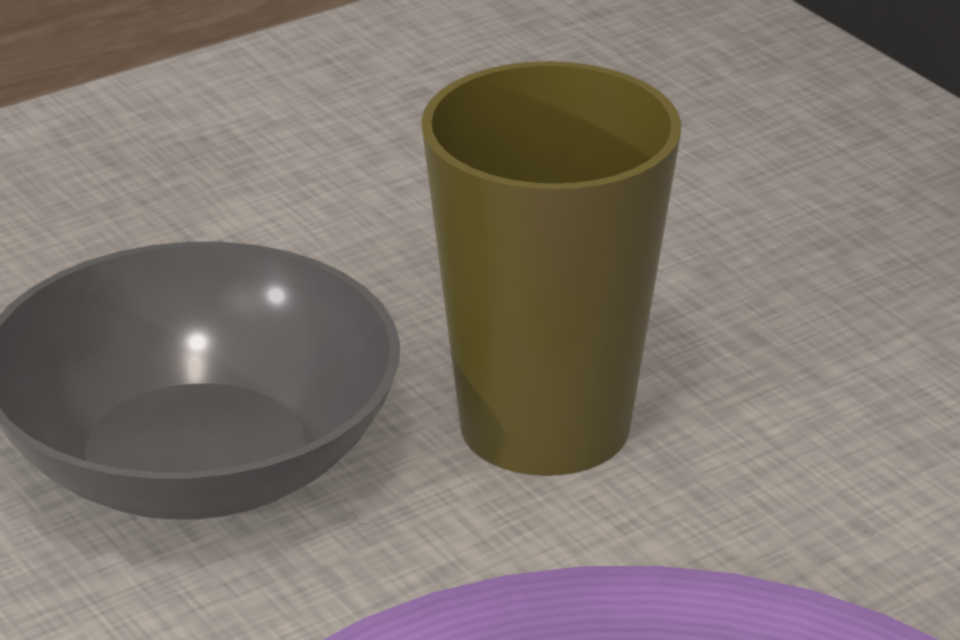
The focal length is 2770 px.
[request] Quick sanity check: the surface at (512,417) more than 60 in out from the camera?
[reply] Nope
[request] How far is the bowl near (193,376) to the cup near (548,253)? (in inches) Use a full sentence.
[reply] The distance of the bowl near (193,376) from the cup near (548,253) is about 5.7 in.
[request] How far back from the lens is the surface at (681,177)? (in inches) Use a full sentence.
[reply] From where the picture was taken, the surface at (681,177) is about 39.0 in away.
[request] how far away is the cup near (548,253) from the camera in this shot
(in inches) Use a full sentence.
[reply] The cup near (548,253) is at a depth of 31.0 in.
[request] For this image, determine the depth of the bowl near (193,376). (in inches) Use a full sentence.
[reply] Relative to the camera, the bowl near (193,376) sits at a depth of 34.4 in.
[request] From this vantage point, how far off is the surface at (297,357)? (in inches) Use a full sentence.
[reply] The camera is separated from the surface at (297,357) by 34.2 in.
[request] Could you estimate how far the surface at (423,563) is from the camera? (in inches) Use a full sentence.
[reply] The camera is separated from the surface at (423,563) by 31.7 in.
